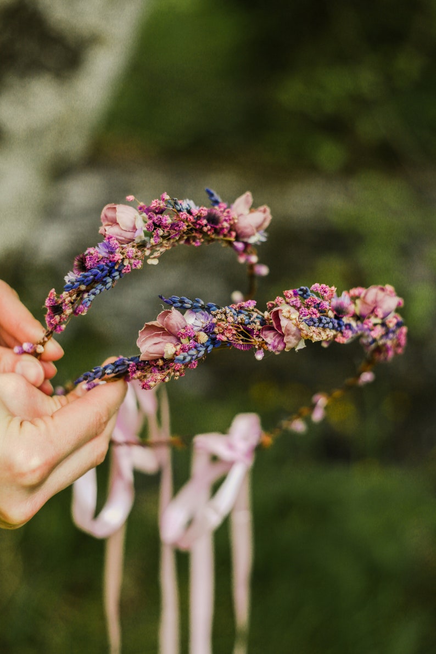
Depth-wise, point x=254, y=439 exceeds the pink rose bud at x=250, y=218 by 11.8cm.
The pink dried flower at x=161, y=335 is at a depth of 36.6cm.
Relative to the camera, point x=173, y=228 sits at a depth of 37.6cm.
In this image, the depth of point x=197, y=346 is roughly 36.4cm.
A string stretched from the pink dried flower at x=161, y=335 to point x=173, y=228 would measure 5.2cm.
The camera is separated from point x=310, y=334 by 36.4cm.
